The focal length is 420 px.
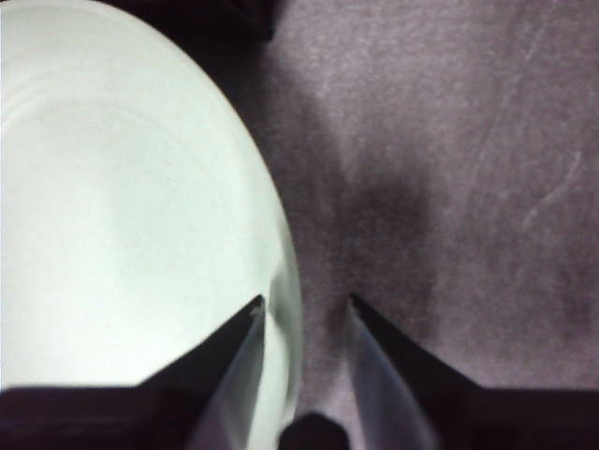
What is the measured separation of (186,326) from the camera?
14.5 cm

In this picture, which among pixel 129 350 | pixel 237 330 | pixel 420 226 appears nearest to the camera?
pixel 237 330

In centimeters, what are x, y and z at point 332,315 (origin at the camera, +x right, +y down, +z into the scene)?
(0.8, 3.0, 13.8)

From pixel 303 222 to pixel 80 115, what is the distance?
8.7 centimetres

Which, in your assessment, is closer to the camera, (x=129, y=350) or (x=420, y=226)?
(x=420, y=226)

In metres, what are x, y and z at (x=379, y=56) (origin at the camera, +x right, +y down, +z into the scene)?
(0.022, -0.050, 0.128)

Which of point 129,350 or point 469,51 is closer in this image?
point 469,51

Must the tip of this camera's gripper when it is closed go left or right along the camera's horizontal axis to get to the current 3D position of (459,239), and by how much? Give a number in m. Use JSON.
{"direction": "right", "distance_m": 0.045}

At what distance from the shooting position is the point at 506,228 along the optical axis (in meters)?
0.12

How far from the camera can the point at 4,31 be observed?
0.14 meters

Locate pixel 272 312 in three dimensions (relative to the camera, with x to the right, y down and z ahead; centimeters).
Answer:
(-1.0, 2.6, 12.4)

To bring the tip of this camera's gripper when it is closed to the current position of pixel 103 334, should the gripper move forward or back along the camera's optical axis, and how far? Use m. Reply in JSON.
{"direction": "forward", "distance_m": 0.023}

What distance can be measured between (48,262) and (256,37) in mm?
114

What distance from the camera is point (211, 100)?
0.404 ft

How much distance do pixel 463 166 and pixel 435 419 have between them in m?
0.07

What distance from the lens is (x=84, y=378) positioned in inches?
6.38

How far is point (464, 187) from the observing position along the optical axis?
12.2 centimetres

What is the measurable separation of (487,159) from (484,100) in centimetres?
1.6

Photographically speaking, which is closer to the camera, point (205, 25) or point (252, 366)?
point (252, 366)

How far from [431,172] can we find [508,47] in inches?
1.53

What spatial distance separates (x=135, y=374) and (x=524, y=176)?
0.15 m

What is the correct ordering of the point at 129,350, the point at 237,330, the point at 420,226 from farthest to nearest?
the point at 129,350
the point at 420,226
the point at 237,330

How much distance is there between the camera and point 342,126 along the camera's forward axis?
0.13 metres

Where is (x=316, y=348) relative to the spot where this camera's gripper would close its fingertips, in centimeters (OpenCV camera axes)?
(0.3, 1.6, 0.7)

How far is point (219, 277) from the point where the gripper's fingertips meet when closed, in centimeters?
3.0

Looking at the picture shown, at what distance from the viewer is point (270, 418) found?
0.402ft

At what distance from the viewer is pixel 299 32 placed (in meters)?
0.14
